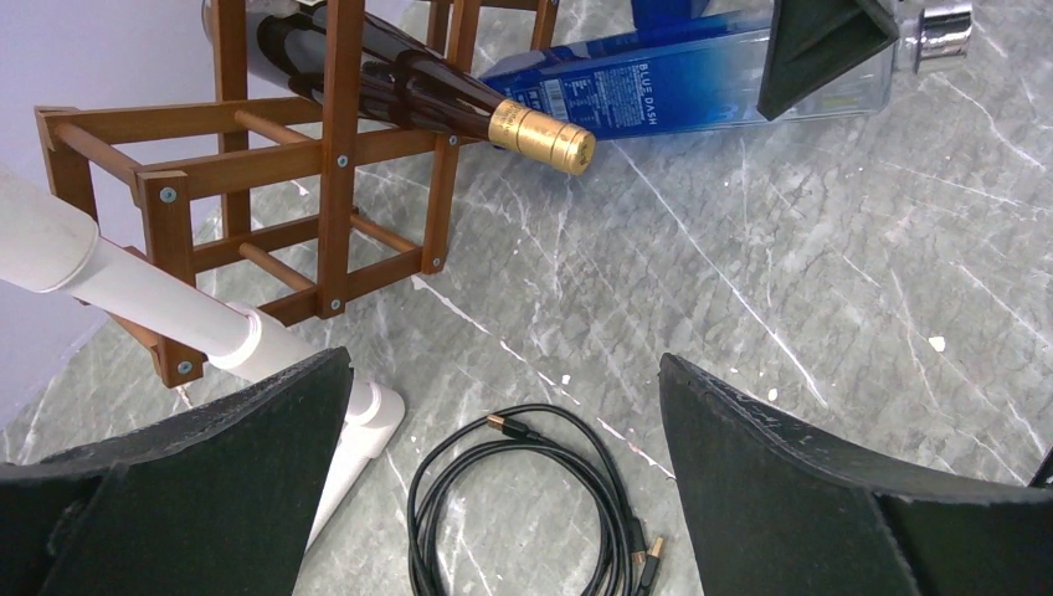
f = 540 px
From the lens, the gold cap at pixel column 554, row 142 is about 32.4 cm away.
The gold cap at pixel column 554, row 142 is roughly 2.6 cm across.
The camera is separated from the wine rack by 29.8 cm.
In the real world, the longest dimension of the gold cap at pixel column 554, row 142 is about 6.7 cm.
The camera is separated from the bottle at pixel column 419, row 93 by 35.5 cm.
